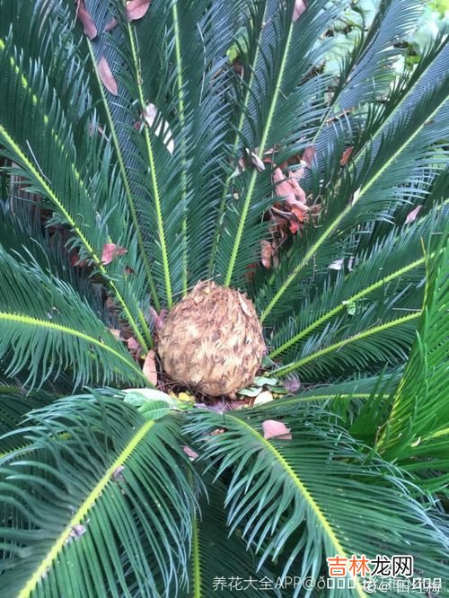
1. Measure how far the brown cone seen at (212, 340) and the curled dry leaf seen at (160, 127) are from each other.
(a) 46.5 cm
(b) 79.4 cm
a
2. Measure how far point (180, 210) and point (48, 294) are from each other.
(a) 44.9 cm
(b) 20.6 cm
a
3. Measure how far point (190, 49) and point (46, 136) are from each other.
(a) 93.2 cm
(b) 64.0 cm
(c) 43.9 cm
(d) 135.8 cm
c
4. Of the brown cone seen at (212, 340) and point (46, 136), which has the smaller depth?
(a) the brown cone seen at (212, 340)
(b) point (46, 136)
b
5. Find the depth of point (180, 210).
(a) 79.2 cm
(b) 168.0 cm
b
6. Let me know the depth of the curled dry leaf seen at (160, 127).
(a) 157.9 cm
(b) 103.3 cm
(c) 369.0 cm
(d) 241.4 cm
a
